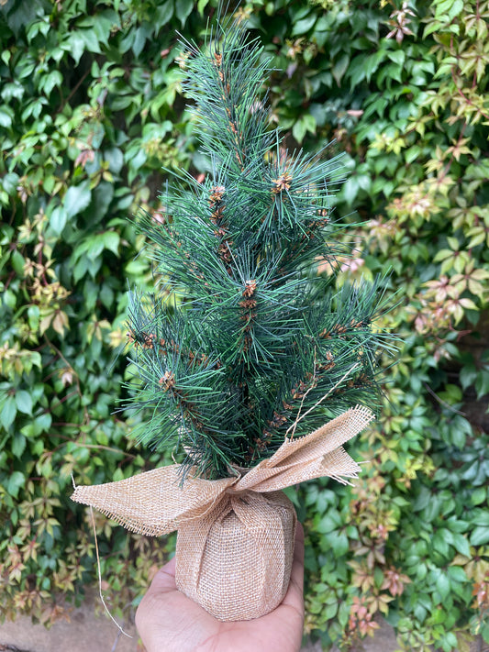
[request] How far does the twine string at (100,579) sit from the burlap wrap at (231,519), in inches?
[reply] Estimated: 3.5 inches.
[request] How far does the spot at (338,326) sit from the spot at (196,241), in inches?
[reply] Estimated: 4.2 inches.
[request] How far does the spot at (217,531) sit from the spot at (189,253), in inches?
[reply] Estimated: 7.1 inches.
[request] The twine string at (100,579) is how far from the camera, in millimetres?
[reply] The camera is 424 millimetres from the twine string at (100,579).
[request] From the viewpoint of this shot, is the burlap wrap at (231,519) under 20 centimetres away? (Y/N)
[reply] N
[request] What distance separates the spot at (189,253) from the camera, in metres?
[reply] I'd estimate 0.432 metres.
